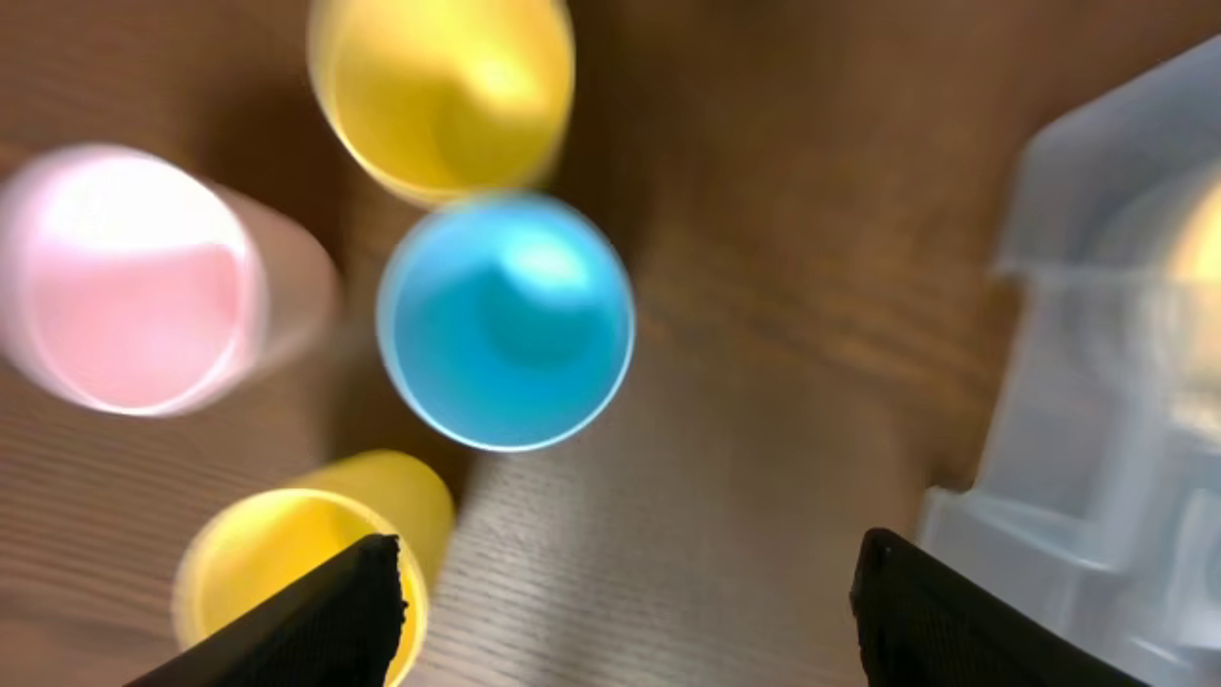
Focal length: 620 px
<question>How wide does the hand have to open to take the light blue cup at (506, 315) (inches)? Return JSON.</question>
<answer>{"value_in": 3.0}</answer>
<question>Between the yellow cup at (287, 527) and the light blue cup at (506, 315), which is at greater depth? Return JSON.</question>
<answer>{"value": "light blue cup"}</answer>
